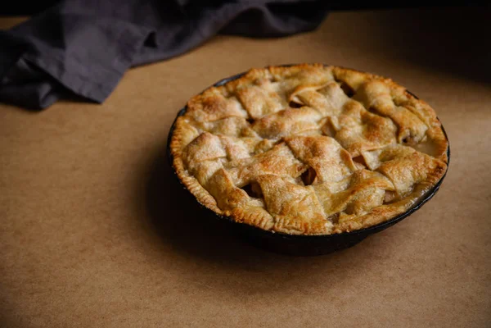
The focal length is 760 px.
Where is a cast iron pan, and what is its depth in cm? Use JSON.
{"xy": [290, 239], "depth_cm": 63.1}
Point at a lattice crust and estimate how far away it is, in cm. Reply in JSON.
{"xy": [308, 150], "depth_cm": 69.9}
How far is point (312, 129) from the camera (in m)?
0.730
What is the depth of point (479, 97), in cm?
88.5
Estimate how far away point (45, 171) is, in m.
0.803
